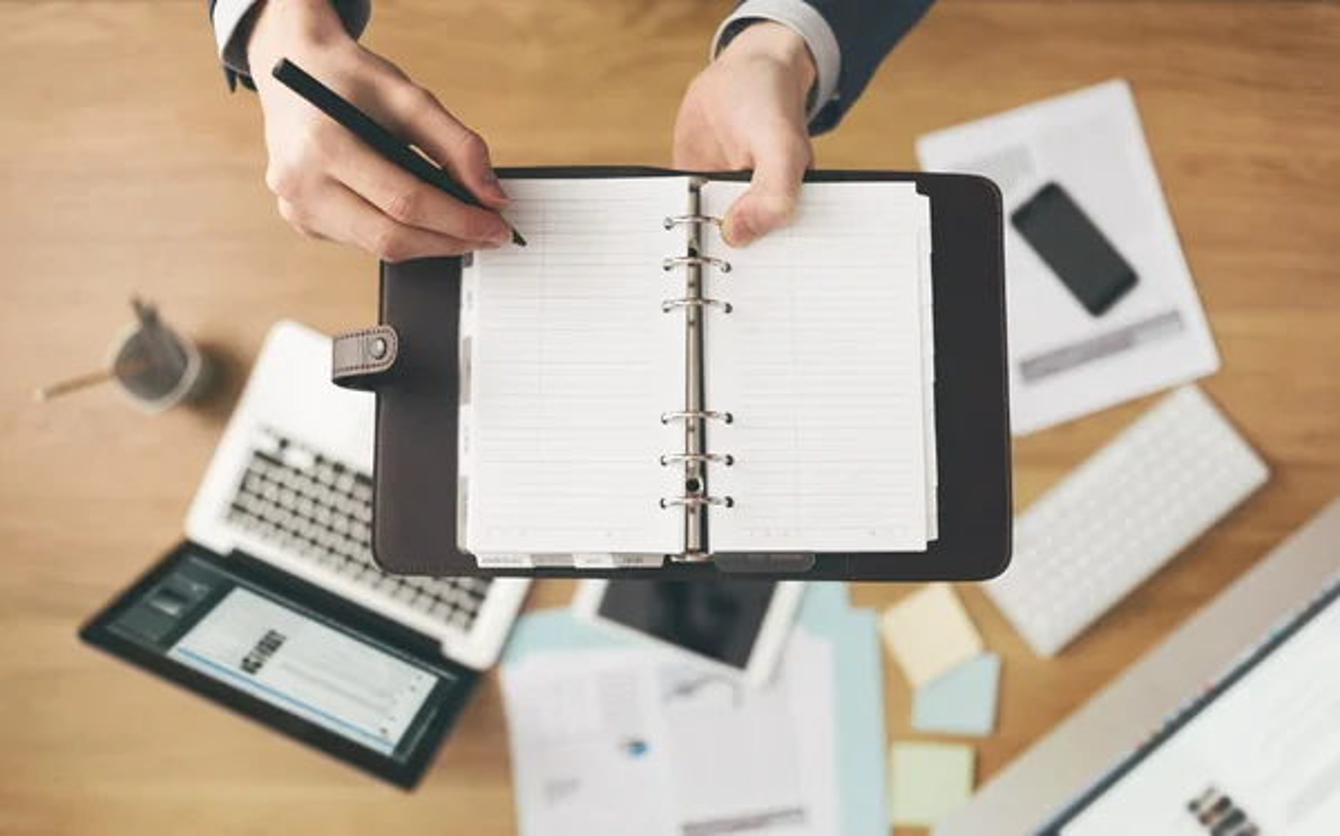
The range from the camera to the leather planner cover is 0.735 m.
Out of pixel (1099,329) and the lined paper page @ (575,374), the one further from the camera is pixel (1099,329).
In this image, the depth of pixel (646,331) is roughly 0.708 m.
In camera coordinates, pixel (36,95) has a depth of 1.000 m.
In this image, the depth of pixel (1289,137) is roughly 1.002 m.
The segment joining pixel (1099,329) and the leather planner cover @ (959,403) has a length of 0.282 m.
